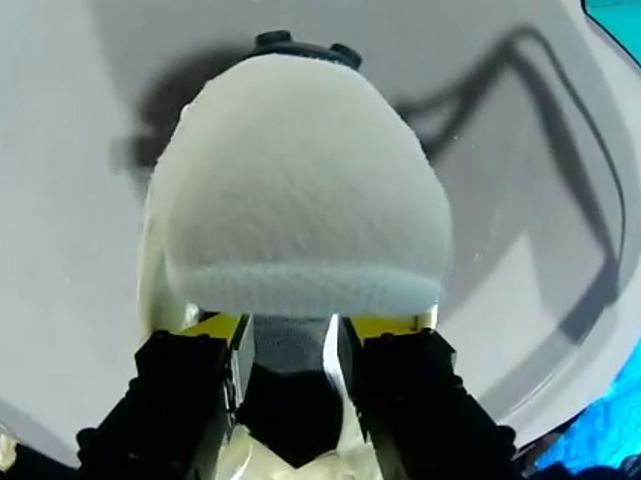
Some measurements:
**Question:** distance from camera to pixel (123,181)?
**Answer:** It's 13.8 centimeters away.

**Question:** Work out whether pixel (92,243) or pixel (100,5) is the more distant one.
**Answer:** Pixel (92,243) is further.

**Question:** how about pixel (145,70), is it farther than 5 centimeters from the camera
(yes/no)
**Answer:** Yes

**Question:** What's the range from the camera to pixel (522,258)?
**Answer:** About 20.3 centimeters.

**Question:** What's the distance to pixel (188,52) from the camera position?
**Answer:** That's 11.9 centimeters.

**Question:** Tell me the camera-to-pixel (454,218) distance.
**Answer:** Around 17.7 centimeters.

